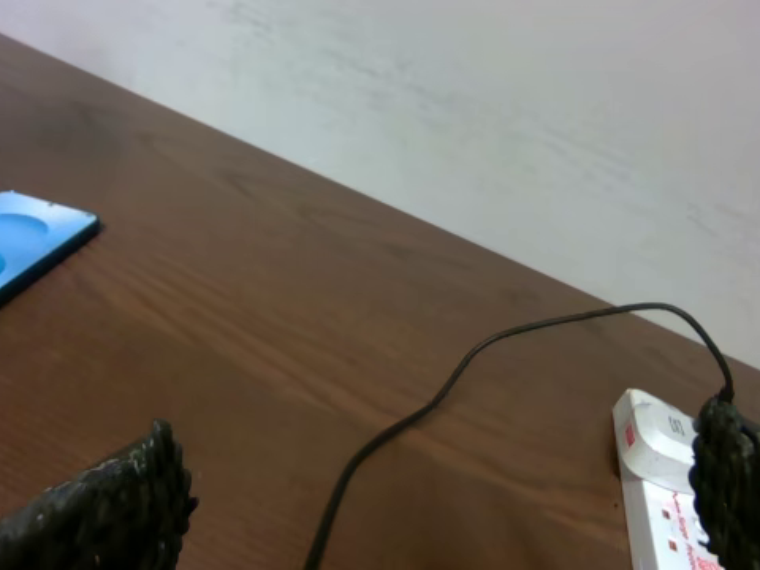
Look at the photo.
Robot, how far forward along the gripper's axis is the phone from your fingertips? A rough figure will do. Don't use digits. two hundred forty-nine millimetres
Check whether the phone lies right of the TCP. no
